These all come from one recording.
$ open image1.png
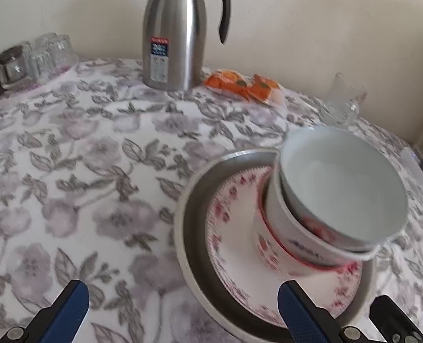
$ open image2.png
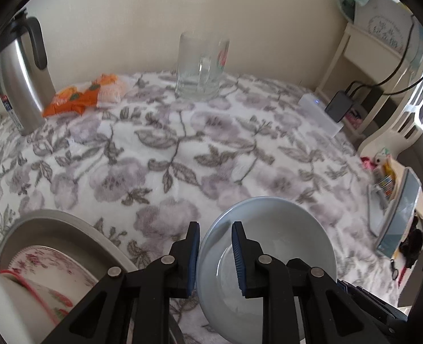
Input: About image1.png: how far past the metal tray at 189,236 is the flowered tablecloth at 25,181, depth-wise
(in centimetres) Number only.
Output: 7.0
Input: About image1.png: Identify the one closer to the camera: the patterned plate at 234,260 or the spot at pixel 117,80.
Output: patterned plate at 234,260
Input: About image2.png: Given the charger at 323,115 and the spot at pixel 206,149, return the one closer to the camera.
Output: spot at pixel 206,149
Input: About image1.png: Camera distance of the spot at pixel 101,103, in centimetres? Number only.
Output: 42.7
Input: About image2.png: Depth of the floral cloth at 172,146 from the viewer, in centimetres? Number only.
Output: 22.2
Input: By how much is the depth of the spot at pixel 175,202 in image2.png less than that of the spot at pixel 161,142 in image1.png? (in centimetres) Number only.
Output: 18.0
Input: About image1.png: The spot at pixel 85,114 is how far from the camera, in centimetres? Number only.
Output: 39.5
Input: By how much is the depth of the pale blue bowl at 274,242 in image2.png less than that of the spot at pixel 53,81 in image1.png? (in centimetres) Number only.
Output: 32.3
